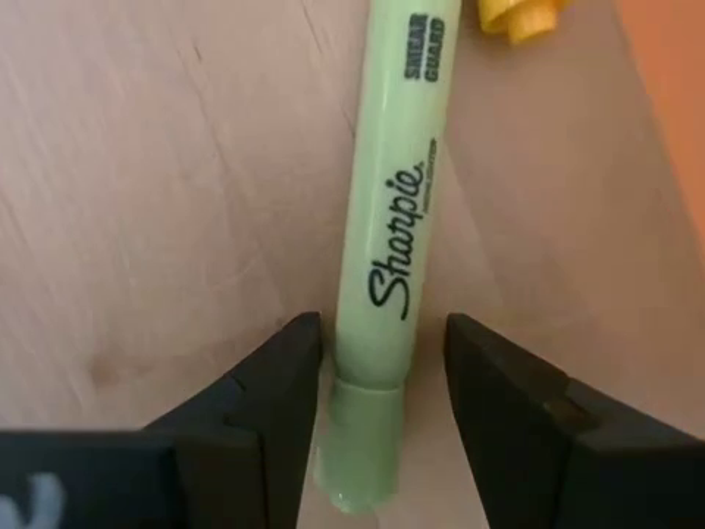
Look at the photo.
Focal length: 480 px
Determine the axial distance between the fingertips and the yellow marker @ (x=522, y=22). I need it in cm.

About 0.9cm.

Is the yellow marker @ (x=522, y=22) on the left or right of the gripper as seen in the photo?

The answer is right.

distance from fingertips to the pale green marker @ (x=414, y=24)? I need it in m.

My estimate: 0.067m.

